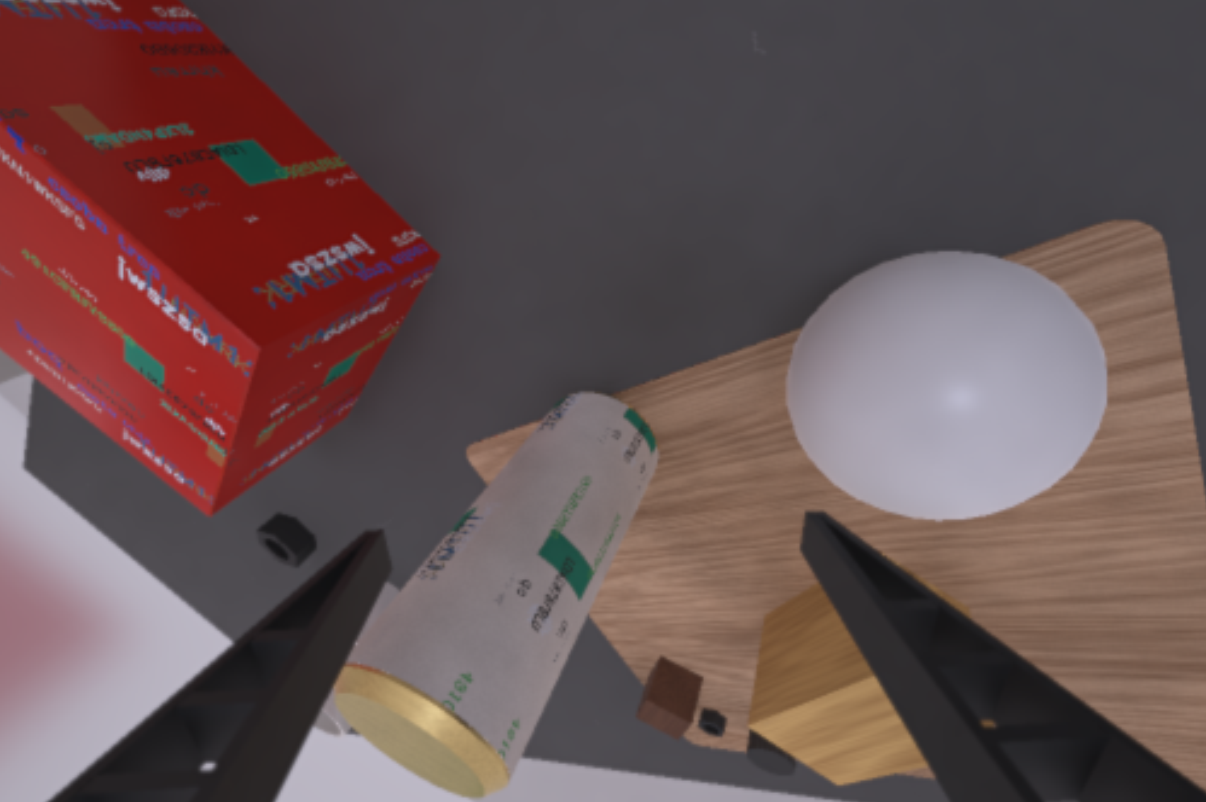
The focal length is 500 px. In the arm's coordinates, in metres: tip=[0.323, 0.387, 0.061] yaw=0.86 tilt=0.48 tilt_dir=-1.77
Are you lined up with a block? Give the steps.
Block: pixel (827, 694)
Where the gripper would land: (715, 311)
Error right in the picture ≈ 0.065 m
Error up in the picture ≈ -0.114 m
Picture right, in the arm's axes = (cos(yaw), sin(yaw)) = (cos(0.86), sin(0.86)) = (0.652, 0.758)
Picture up, in the arm's axes = (-sin(yaw), cos(yaw)) = (-0.758, 0.652)
Move = error right × picture right + error up × picture up = 0.065 × (0.652, 0.758) + (-0.114) × (-0.758, 0.652) = (0.129, -0.025) m
Goal = tip + move = (0.323, 0.387) + (0.129, -0.025) = (0.452, 0.362) m
Distance to move = √(0.129² + (-0.025)²) = 0.131 m
Lined up (within 0.02 m)? 0.131 ≥ 0.02, so no
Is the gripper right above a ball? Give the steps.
Ball: pixel (946, 385)
Where the gripper would land: (715, 311)
Error right in the picture ≈ 0.057 m
Error up in the picture ≈ 0.020 m (as if seen from straight overhead; perspective puts the point's pixel below the landing spot)
Picture right, in the arm's axes = (cos(yaw), sin(yaw)) = (cos(0.86), sin(0.86)) = (0.652, 0.758)
Picture up, in the arm's axes = (-sin(yaw), cos(yaw)) = (-0.758, 0.652)
Move = error right × picture right + error up × picture up = 0.057 × (0.652, 0.758) + 0.020 × (-0.758, 0.652) = (0.022, 0.056) m
Goal = tip + move = (0.323, 0.387) + (0.022, 0.056) = (0.345, 0.443) m
Distance to move = √(0.022² + 0.056²) = 0.060 m
Lined up (within 0.02 m)? 0.060 ≥ 0.02, so no
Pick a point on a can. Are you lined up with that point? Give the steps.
Can: pixel (501, 602)
Where the gripper would land: (715, 311)
Error right in the picture ≈ -0.031 m
Error up in the picture ≈ -0.044 m
Picture right, in the arm's axes = (cos(yaw), sin(yaw)) = (cos(0.86), sin(0.86)) = (0.652, 0.758)
Picture up, in the arm's axes = (-sin(yaw), cos(yaw)) = (-0.758, 0.652)
Move = error right × picture right + error up × picture up = -0.031 × (0.652, 0.758) + (-0.044) × (-0.758, 0.652) = (0.013, -0.052) m
Goal = tip + move = (0.323, 0.387) + (0.013, -0.052) = (0.336, 0.335) m
Distance to move = √(0.013² + (-0.052)²) = 0.054 m
Lined up (within 0.02 m)? 0.054 ≥ 0.02, so no
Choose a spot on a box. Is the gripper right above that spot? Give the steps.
Box: pixel (148, 218)
Where the gripper would land: (715, 311)
Error right in the picture ≈ -0.149 m
Error up in the picture ≈ 0.038 m
Picture right, in the arm's axes = (cos(yaw), sin(yaw)) = (cos(0.86), sin(0.86)) = (0.652, 0.758)
Picture up, in the arm's axes = (-sin(yaw), cos(yaw)) = (-0.758, 0.652)
Move = error right × picture right + error up × picture up = -0.149 × (0.652, 0.758) + 0.038 × (-0.758, 0.652) = (-0.126, -0.088) m
Goal = tip + move = (0.323, 0.387) + (-0.126, -0.088) = (0.197, 0.299) m
Distance to move = √((-0.126)² + (-0.088)²) = 0.154 m
Lined up (within 0.02 m)? 0.154 ≥ 0.02, so no
